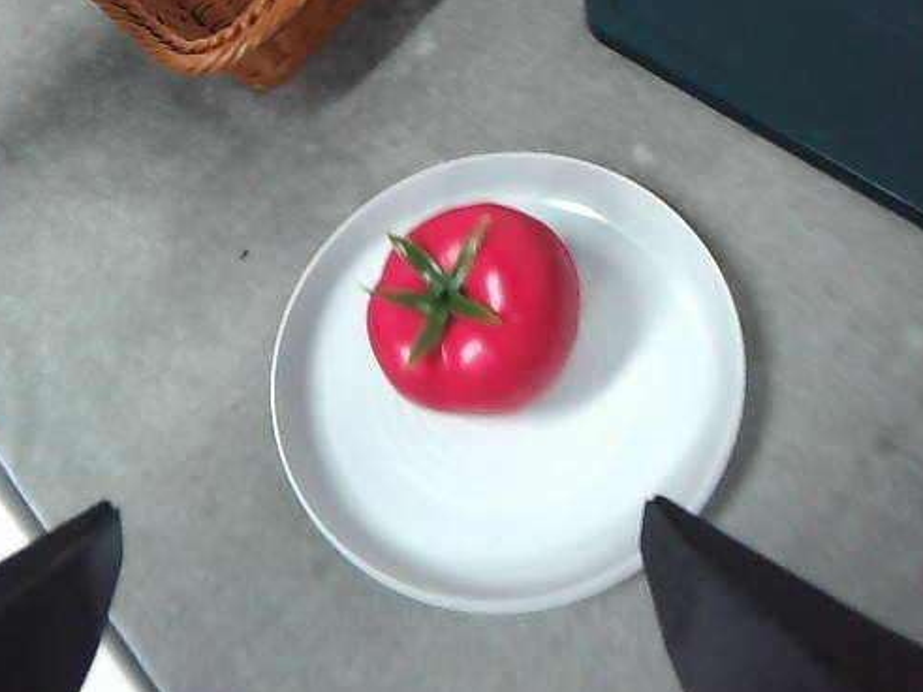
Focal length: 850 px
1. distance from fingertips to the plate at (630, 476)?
roughly 21.5 centimeters
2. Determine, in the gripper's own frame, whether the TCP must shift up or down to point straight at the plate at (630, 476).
It's down.
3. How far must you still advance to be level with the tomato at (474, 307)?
16.7 centimeters from the fingertips.
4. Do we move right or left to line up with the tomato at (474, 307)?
I'm going with right.
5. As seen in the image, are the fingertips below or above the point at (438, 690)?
In the image, the fingertips are above the point at (438, 690).
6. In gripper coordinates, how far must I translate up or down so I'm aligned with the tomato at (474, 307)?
It's 2.7 centimeters down.
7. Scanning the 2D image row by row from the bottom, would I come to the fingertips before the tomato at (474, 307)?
Yes.
